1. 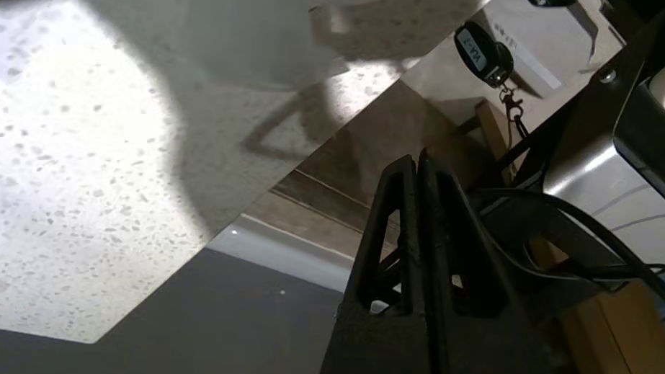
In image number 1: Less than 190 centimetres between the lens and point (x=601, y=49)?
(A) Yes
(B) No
A
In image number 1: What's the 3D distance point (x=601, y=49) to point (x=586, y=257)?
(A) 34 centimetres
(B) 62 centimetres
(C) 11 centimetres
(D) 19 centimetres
B
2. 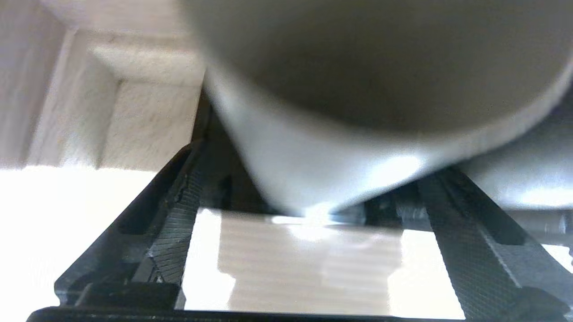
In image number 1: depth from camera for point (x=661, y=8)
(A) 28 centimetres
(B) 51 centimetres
A
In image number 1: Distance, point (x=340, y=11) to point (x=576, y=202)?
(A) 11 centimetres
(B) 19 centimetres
B
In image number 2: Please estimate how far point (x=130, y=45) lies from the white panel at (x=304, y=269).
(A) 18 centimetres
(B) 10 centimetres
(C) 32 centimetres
A
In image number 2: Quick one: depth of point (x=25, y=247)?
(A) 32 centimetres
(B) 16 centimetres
B
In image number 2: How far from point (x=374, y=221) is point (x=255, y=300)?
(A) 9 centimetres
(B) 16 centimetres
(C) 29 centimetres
A
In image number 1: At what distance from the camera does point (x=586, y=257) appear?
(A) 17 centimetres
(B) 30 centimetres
B
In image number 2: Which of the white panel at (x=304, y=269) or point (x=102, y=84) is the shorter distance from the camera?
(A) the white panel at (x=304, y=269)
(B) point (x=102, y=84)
A
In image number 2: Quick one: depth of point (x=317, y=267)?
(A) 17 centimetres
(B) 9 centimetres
A
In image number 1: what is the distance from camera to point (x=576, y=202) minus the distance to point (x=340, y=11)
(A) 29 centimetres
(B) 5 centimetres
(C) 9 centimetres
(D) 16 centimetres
C
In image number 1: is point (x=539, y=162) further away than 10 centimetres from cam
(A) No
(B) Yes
B
